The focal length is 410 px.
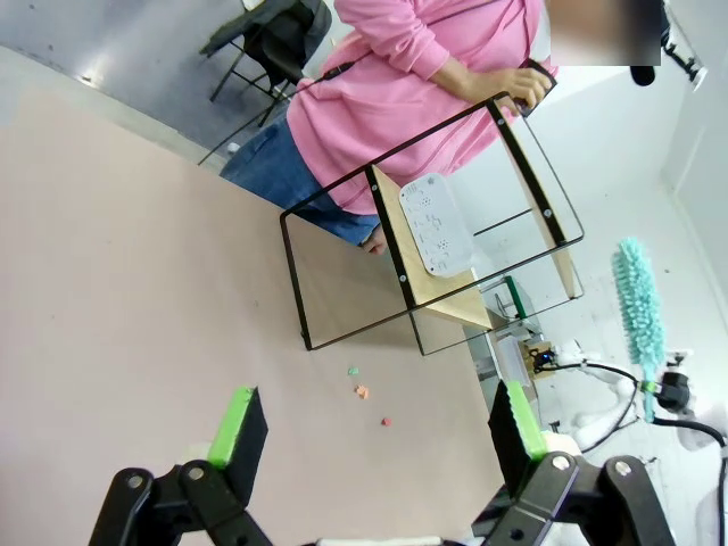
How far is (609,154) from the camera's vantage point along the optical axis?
2947mm

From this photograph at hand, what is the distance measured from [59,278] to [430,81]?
596mm

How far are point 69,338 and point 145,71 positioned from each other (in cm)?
154.0

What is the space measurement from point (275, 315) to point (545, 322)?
3.845 meters

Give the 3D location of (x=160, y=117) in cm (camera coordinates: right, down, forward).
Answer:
(-78.8, -65.7, 129.7)

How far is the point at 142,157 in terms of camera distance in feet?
1.280

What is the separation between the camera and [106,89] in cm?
108.5

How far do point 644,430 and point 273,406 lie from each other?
3.798 metres

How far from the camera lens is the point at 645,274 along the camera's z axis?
68.3 centimetres

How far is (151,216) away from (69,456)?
25.1cm

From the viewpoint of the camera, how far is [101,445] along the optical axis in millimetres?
235

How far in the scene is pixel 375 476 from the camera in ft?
1.723

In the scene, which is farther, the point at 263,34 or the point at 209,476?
the point at 263,34

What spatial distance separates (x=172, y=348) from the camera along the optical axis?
33.4cm

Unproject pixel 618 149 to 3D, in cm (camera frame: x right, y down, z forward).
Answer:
(209.1, -122.8, 291.7)

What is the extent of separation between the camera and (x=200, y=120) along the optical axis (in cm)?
151.1

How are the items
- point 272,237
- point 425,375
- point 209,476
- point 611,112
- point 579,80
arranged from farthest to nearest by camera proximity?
point 611,112 > point 579,80 > point 425,375 > point 272,237 > point 209,476

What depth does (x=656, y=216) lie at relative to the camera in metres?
3.384

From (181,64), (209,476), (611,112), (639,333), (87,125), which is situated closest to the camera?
(209,476)

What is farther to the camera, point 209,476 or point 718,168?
point 718,168

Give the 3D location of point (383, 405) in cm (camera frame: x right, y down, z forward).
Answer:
(1.8, 17.6, 63.2)

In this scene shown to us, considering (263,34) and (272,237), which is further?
(263,34)

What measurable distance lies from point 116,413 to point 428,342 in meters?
0.765
